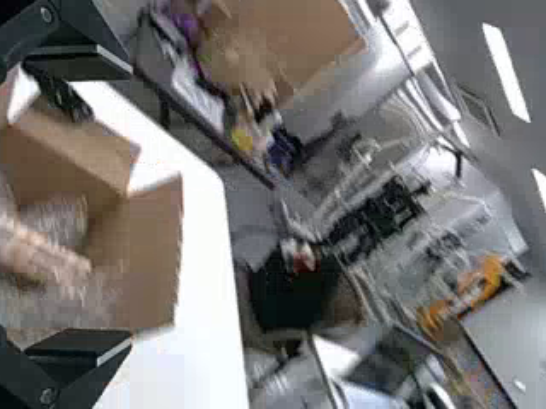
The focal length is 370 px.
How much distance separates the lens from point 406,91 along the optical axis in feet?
15.32

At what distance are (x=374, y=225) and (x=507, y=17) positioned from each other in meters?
2.12

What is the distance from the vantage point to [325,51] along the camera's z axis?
3.67 metres

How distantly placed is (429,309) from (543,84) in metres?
4.09

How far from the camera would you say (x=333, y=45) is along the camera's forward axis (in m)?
3.64

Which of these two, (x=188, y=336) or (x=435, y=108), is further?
(x=435, y=108)

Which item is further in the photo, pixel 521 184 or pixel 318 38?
pixel 521 184

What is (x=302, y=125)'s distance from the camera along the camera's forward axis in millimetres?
5392

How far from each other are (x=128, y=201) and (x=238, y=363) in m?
0.31

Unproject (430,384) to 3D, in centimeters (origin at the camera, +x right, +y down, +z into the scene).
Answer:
(56.0, 64.1, 126.6)

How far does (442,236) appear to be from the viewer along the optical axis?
3.96 metres

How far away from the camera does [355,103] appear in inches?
210.79

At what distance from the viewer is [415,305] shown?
17.884 ft

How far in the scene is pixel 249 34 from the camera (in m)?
1.81

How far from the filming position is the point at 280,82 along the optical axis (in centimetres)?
377.8

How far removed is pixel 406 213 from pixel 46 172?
10.304 feet

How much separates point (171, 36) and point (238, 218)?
5.355 feet

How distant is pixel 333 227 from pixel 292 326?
1.82 meters

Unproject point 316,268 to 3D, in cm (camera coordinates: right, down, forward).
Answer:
(16.9, 24.5, 141.4)

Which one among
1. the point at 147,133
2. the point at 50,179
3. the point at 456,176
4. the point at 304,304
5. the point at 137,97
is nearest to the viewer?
the point at 50,179

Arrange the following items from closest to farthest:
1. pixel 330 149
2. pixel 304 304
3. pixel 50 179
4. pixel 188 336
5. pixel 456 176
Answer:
1. pixel 50 179
2. pixel 188 336
3. pixel 304 304
4. pixel 456 176
5. pixel 330 149

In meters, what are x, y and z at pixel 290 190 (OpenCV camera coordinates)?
(0.235, -0.183, 4.684)
